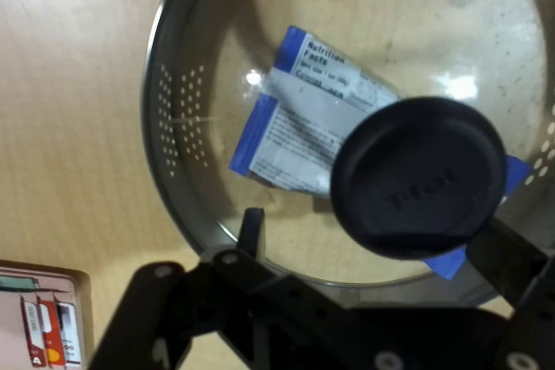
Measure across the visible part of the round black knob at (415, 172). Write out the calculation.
Real span ~ 5.5 cm
Edges: (389, 104), (447, 251)
Span in pixels = sqrt((447 - 389)**2 + (251 - 104)**2) = 158 px
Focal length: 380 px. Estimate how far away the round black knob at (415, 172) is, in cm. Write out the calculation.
Distance from the camera = focal length * real span / span in pixels = 380 * 5.5 / 158 = 13.2 cm
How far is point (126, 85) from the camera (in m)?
0.182
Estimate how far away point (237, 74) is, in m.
0.180
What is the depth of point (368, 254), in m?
0.219
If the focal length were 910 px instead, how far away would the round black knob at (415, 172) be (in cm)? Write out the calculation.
Distance from the camera = focal length * real span / span in pixels = 910 * 5.5 / 158 = 31.7 cm
